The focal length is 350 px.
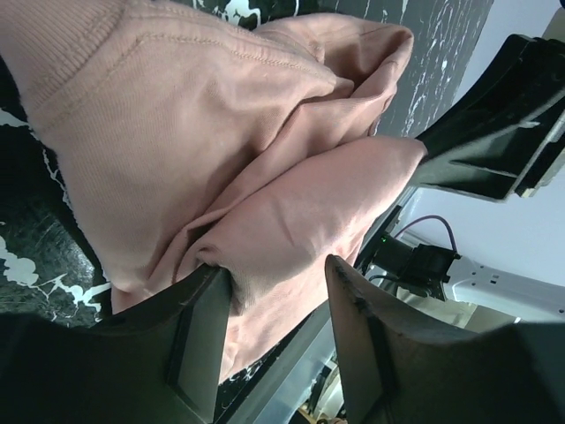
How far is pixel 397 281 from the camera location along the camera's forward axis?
607mm

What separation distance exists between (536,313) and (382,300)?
507 millimetres

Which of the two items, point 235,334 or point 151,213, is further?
point 235,334

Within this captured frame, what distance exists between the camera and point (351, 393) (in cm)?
9.5

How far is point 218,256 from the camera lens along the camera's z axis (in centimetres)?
13.2

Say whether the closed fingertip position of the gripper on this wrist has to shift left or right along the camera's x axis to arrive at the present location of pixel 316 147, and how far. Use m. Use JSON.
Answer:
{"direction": "right", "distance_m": 0.021}

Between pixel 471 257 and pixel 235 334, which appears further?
pixel 471 257

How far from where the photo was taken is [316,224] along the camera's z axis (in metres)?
0.166

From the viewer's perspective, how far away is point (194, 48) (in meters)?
0.099

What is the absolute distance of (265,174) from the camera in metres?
0.169

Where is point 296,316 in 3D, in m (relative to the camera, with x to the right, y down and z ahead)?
(0.010, 0.081, 0.274)

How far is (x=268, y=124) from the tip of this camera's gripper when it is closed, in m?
0.061

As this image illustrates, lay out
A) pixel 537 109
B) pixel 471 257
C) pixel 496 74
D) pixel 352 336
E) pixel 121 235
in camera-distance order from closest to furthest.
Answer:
pixel 352 336, pixel 121 235, pixel 537 109, pixel 496 74, pixel 471 257

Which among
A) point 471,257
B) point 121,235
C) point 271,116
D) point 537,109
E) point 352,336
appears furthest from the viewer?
point 471,257

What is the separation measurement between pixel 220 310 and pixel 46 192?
6.7 cm

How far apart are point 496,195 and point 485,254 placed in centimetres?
66.4

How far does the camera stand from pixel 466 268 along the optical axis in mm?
548

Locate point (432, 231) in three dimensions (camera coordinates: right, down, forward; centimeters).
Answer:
(38.2, 4.3, 88.4)

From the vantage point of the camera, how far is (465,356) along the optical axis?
4.3 cm

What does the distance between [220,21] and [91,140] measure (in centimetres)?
5.5

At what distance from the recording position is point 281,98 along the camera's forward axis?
14.3cm

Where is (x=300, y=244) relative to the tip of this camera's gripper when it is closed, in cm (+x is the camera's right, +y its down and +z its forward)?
(1.0, -0.6, 0.7)

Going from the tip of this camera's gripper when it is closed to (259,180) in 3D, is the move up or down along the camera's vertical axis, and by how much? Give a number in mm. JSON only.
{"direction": "up", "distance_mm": 36}

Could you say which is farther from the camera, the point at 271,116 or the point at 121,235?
the point at 271,116

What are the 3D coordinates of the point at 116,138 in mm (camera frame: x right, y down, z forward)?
(-45, -21, 92)

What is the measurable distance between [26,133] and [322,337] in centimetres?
66.9

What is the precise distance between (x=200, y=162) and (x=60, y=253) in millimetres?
60
